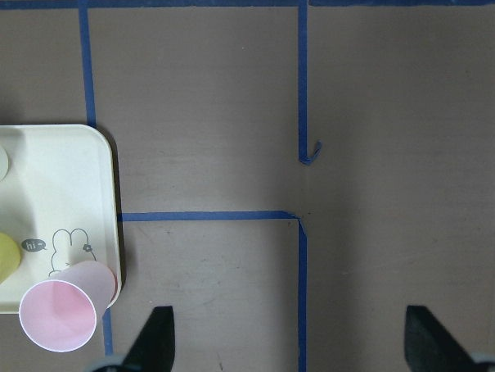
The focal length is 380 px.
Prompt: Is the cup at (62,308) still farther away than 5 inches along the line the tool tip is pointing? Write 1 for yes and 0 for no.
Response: 1

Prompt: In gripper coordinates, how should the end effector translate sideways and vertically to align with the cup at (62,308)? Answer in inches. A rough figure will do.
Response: left: 10, then down: 5

